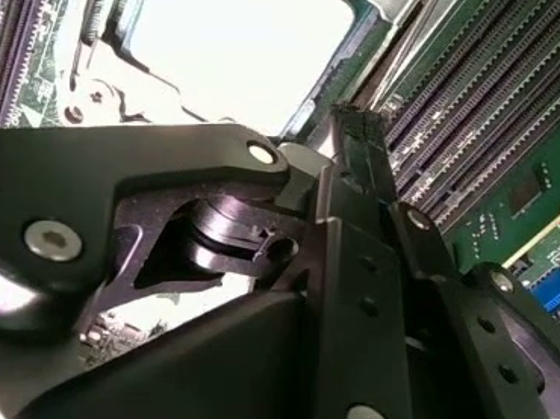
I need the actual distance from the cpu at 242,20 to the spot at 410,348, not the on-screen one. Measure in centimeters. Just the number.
8.2

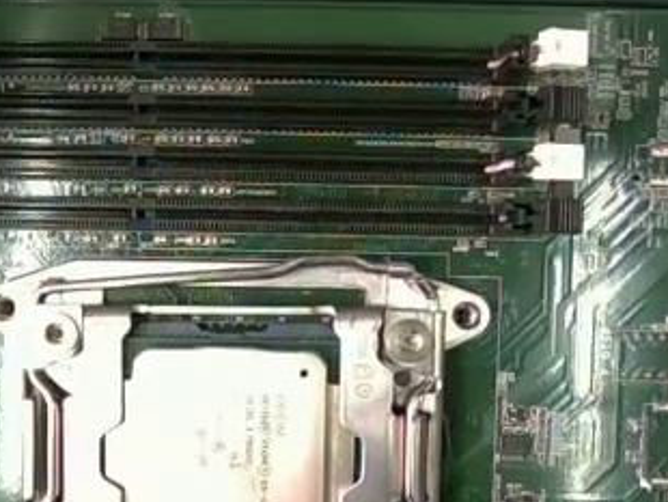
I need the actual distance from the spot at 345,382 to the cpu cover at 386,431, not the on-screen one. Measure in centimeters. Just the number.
1.3

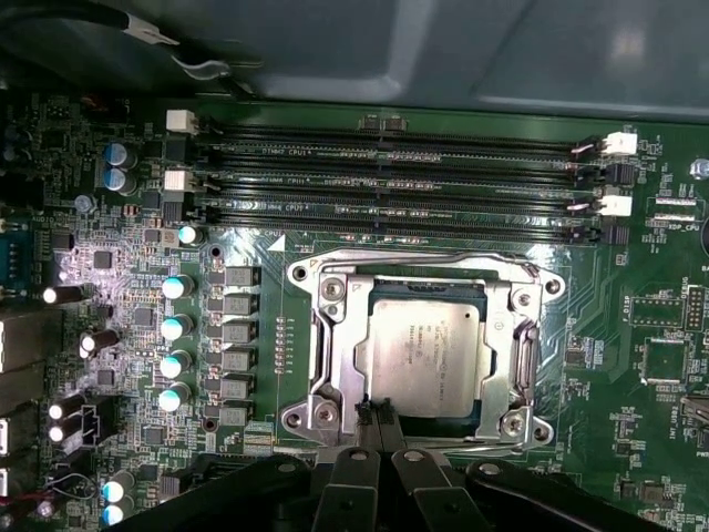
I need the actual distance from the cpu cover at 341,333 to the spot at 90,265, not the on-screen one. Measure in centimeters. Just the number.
9.9

